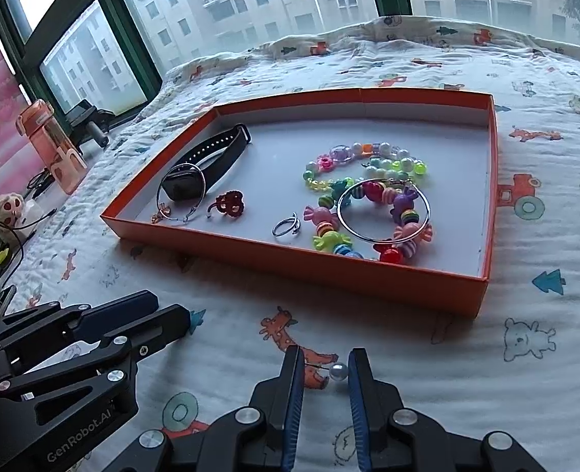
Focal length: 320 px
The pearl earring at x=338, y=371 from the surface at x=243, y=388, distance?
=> About 4.6cm apart.
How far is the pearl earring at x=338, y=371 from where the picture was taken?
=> It's roughly 12.2cm from the lens.
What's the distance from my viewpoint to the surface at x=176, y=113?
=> It's 49.6cm away.
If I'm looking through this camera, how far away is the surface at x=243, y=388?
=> Estimated at 13.2cm.
